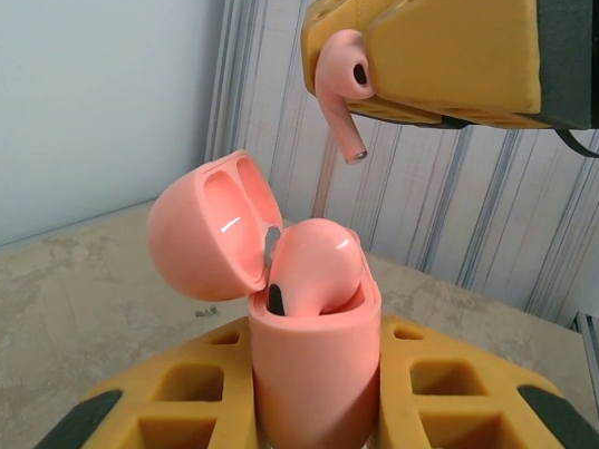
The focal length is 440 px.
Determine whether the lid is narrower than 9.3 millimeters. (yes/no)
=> No
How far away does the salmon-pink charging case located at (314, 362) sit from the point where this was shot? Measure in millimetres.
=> Relative to the camera, the salmon-pink charging case located at (314, 362) sits at a depth of 60 millimeters.
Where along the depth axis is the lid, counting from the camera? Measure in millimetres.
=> Relative to the camera, the lid sits at a depth of 67 millimeters.
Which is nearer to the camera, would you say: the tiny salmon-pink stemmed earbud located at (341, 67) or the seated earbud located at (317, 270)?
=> Comparing the tiny salmon-pink stemmed earbud located at (341, 67) and the seated earbud located at (317, 270), the smaller distance from the camera belongs to the seated earbud.
